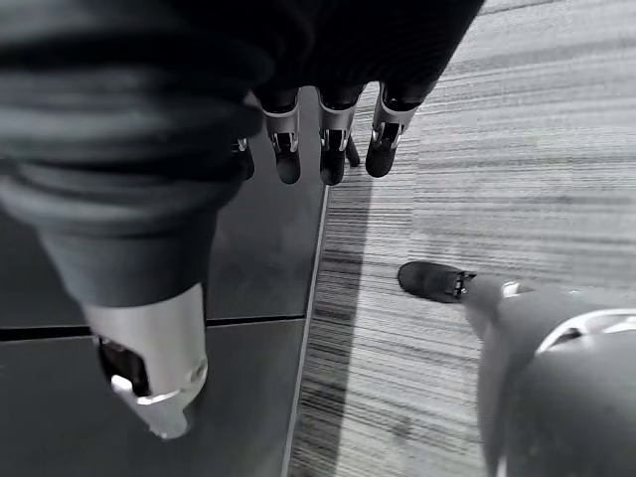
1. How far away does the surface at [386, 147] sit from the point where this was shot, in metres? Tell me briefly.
0.158 meters from the camera.
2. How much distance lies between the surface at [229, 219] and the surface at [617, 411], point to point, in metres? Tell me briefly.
About 0.256 meters apart.
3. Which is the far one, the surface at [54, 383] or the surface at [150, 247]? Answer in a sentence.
It would be the surface at [54, 383].
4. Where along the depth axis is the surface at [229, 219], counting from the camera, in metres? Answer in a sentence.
I'd say 0.269 meters.
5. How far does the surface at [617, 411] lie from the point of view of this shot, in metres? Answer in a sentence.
It's roughly 0.118 meters from the lens.
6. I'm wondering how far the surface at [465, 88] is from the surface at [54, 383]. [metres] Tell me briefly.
Looks like 0.745 meters.
